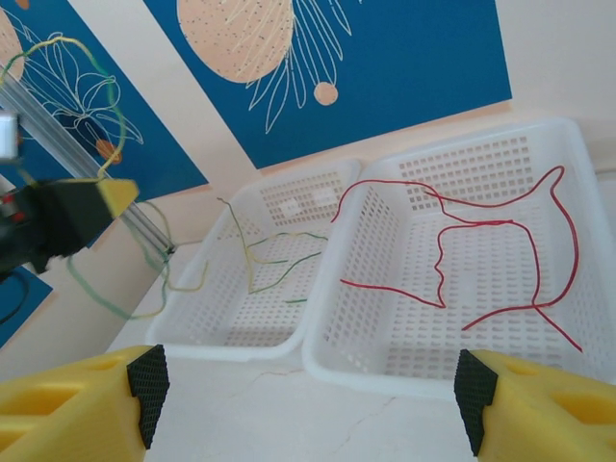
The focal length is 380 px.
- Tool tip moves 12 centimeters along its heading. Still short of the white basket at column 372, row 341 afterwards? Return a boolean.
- true
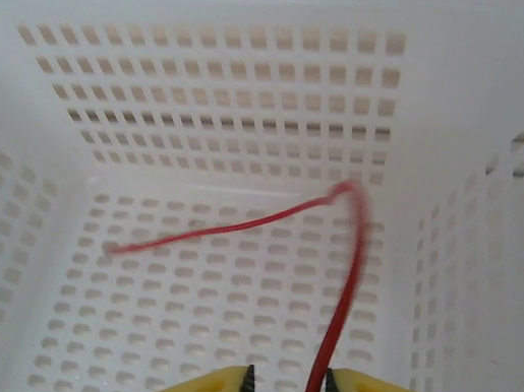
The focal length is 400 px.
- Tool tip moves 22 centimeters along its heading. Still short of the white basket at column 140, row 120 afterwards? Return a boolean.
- false
